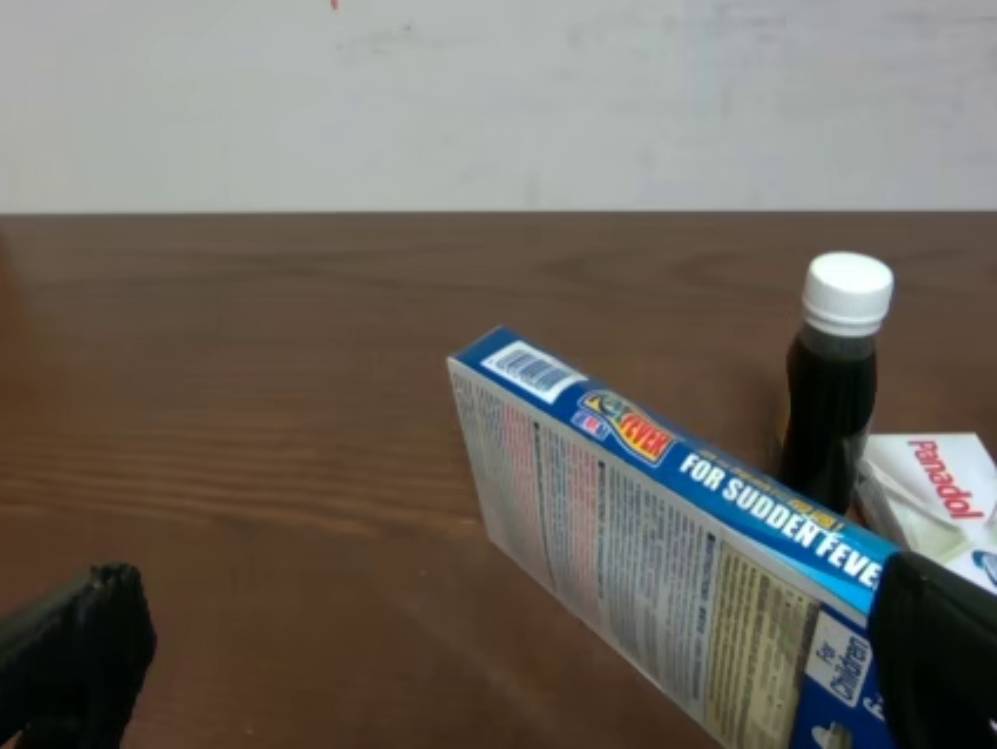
> If I rotate the picture 270 degrees clockwise, is the gripper above or below the dark bottle at <848, 287>?
Below.
> When adding a border on one side to centre the dark bottle at <848, 287>, which side is left without a border, right or left?
Left.
